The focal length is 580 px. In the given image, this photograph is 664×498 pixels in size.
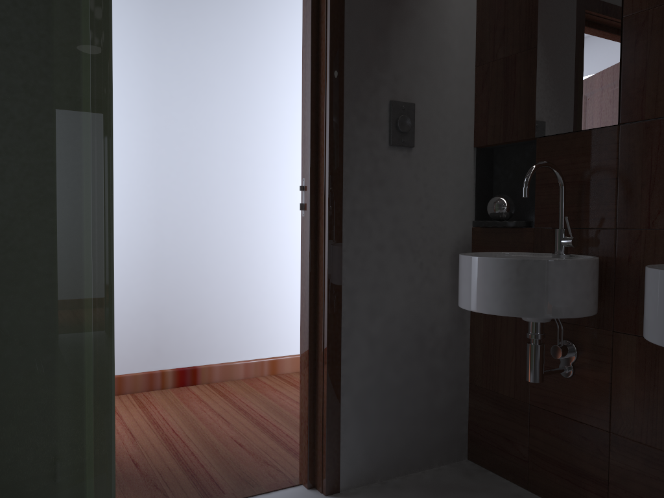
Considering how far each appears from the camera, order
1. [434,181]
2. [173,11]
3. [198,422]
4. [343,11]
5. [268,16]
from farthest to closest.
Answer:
1. [268,16]
2. [173,11]
3. [198,422]
4. [434,181]
5. [343,11]

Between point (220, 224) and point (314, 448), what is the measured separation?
5.64 feet

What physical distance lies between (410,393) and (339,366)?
13.6 inches

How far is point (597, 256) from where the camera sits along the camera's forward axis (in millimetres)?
1825

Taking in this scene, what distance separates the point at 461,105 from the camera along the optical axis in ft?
7.42

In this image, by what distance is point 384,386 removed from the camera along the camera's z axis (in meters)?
2.14

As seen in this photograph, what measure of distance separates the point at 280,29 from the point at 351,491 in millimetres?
2724

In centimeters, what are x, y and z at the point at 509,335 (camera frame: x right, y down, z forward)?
(66, 32, 215)

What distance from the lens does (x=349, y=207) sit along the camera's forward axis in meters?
2.03

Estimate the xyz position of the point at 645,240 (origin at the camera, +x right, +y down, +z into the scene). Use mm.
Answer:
(920, -24, 1687)

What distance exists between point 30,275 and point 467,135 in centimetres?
179

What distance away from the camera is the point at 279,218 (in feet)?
11.9

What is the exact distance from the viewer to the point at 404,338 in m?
2.17

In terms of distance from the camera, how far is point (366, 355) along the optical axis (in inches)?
82.3

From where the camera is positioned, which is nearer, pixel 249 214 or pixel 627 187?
pixel 627 187

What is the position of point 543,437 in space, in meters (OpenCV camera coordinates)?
(0.74, 0.66, 2.02)

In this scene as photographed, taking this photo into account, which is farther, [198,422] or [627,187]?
[198,422]

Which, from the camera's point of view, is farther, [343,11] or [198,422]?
[198,422]

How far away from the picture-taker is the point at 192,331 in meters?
3.38

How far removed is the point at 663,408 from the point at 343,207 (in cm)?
115

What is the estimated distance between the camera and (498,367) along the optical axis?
7.21 feet

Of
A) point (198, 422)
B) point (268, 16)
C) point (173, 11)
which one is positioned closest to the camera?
point (198, 422)

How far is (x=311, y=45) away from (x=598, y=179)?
3.47ft
